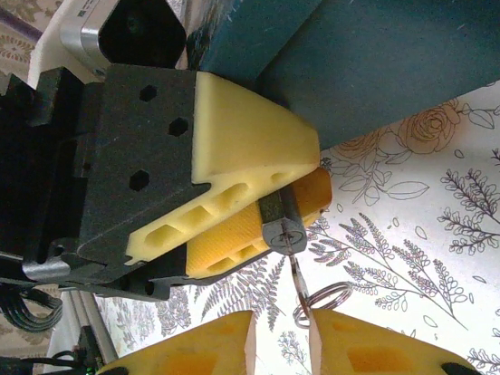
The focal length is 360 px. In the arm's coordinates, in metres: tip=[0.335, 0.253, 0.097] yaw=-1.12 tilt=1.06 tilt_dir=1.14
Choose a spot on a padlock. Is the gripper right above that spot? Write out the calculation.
Padlock: at (283, 225)
Going straight down, the gripper lands at: (432, 315)
Offset right in the image ≈ 0.001 m
Offset up in the image ≈ 0.027 m
Image right, in the arm's axes = (cos(yaw), sin(yaw)) = (cos(-1.12), sin(-1.12)) = (0.436, -0.900)
Image up, in the arm's axes = (-sin(yaw), cos(yaw)) = (0.900, 0.436)
Move = offset right × image right + offset up × image up = 0.001 × (0.436, -0.900) + 0.027 × (0.900, 0.436) = (0.025, 0.011) m
New position = tip + move = (0.335, 0.253) + (0.025, 0.011) = (0.360, 0.264) m
Length of the move = √(0.025² + 0.011²) = 0.027 m
Lined up (within 0.02 m)? 0.027 ≥ 0.02, so no
